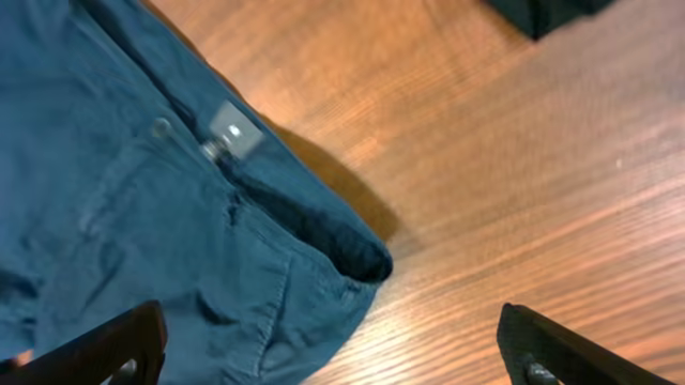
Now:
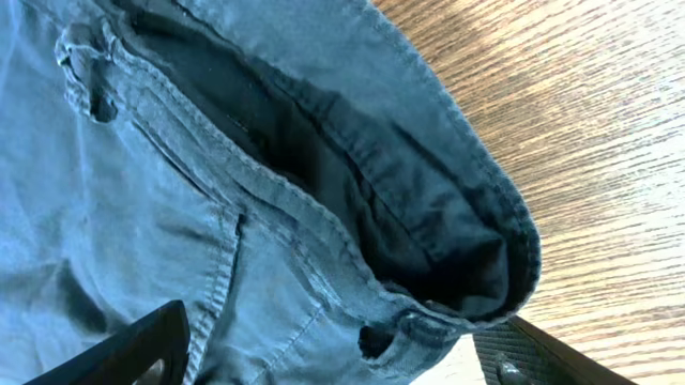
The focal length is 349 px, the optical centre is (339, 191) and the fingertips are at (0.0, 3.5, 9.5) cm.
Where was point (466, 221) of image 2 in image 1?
[371, 255]
